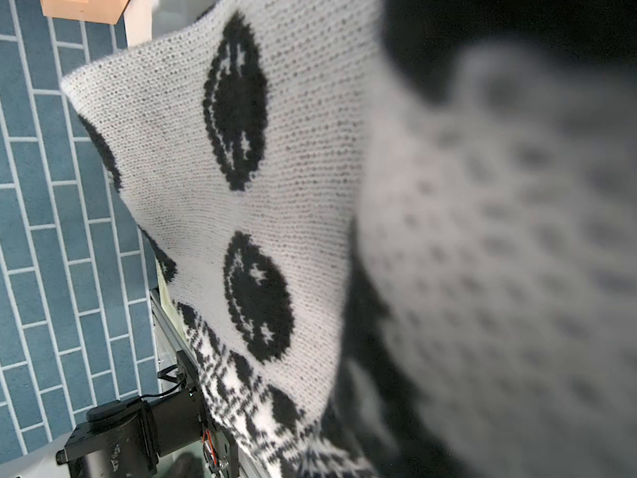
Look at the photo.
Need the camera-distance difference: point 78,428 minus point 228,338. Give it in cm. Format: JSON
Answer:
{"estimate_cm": 14.5}
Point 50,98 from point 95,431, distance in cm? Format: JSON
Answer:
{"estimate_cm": 44.8}
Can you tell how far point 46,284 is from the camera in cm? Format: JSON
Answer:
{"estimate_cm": 55.2}
